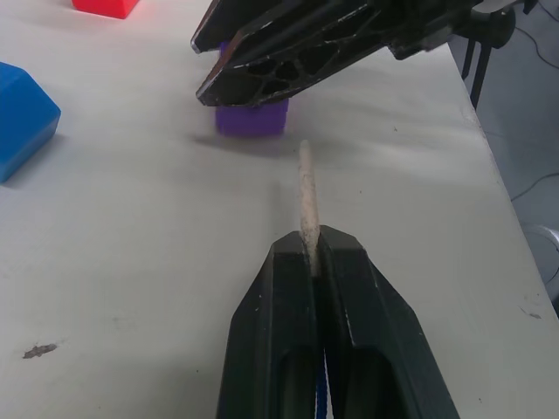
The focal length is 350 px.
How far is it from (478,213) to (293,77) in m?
0.103

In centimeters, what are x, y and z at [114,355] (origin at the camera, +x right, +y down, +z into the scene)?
(-4.7, 4.2, 9.7)

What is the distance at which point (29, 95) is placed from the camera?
11.3cm

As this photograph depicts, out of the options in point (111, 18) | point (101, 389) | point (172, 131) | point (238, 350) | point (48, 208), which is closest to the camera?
point (238, 350)

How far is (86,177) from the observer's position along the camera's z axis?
0.133m

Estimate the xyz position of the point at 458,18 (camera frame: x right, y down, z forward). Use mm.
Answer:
(59, -63, 112)

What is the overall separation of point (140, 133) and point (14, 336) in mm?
89

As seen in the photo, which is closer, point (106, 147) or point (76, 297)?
point (76, 297)

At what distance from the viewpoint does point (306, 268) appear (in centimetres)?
7.4

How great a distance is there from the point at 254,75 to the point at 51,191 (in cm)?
8.6

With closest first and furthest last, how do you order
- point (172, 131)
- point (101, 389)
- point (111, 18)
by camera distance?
1. point (101, 389)
2. point (172, 131)
3. point (111, 18)

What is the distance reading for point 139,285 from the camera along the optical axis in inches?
4.32

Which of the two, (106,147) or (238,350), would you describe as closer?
(238,350)

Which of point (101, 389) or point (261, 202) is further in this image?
point (261, 202)

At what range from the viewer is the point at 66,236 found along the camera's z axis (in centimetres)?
11.7

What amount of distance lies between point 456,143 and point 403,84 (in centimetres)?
5.3

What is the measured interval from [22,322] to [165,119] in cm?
9.8

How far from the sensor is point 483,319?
0.122 metres

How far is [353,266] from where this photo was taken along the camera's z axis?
7.2 cm

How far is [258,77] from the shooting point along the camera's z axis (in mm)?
117

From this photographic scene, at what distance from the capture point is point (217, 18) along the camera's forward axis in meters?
0.136

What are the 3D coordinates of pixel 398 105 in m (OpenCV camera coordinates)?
(0.067, -0.059, 0.195)

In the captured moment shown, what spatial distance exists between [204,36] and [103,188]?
0.247 feet
